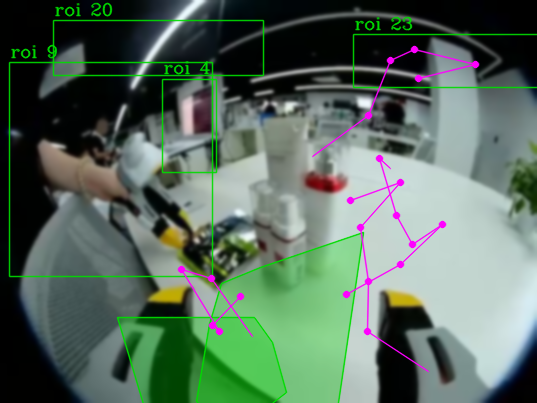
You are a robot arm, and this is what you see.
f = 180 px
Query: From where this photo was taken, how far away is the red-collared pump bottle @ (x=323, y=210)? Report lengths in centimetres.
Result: 17.2
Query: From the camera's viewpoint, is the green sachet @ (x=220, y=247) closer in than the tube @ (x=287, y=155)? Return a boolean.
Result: False
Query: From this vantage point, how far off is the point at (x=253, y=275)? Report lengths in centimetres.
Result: 22.9
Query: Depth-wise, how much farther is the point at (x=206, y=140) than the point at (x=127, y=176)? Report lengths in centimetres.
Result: 46.4
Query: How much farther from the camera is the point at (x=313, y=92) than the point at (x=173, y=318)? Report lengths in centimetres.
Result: 441.5
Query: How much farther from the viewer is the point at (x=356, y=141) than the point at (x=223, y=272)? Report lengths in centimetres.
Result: 185.6
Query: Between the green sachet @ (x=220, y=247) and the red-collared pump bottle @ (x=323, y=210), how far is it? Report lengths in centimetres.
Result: 18.3
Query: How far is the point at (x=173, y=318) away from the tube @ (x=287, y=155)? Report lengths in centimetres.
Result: 17.3
